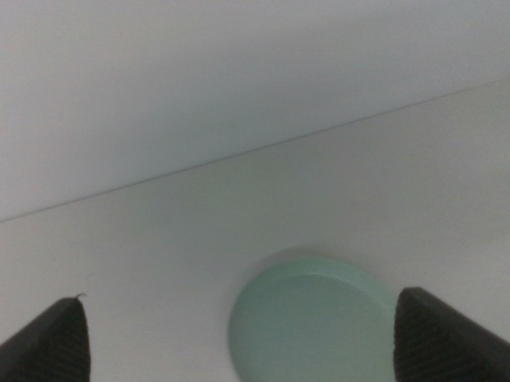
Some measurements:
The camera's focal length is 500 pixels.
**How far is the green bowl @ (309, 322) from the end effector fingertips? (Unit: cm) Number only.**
43.2

